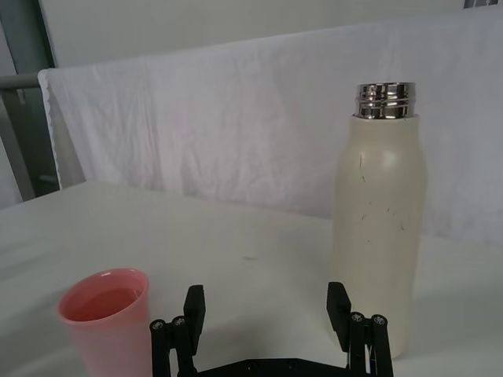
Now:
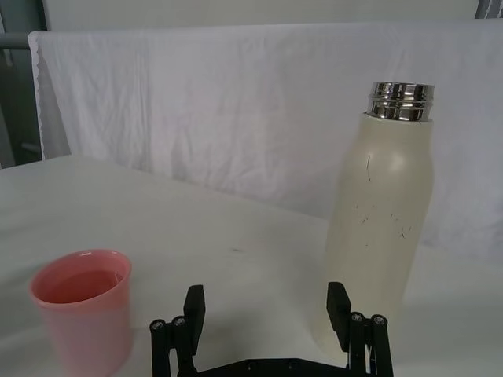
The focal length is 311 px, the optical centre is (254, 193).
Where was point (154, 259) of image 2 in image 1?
[171, 274]
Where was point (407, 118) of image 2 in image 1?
[393, 116]
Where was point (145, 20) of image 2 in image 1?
[145, 46]
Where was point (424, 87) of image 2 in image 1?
[405, 85]
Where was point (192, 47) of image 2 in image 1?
[191, 67]
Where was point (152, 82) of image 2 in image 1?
[155, 104]
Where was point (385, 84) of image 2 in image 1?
[368, 86]
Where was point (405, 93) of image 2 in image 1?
[388, 93]
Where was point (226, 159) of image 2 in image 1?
[234, 171]
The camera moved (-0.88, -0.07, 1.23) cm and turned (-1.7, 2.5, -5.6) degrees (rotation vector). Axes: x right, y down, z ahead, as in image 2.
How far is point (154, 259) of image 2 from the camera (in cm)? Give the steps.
In image 1: (171, 274)
Lens distortion: small
With the camera's turn undone = (171, 274) rotated by (1.7, -2.5, 5.6) degrees = (150, 256)
Disparity in x = 150 − 154 = -4 px, too small to triangulate
Depth ≈ 39.7 cm
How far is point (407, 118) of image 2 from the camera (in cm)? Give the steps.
In image 1: (393, 116)
Lens distortion: small
With the camera's turn undone = (393, 116) rotated by (1.7, -2.5, 5.6) degrees = (385, 121)
Disparity in x = 385 − 407 = -22 px
Pixels from centre = 385 − 254 = 131 px
Depth = (focal length × move right − pixels from centre × move ahead) / disparity = (311 × (-0.88) − 131 × 1.23) / (-22) = (-273.68 − 161.13) / (-22) = -434.81 / (-22) = 19.8 cm
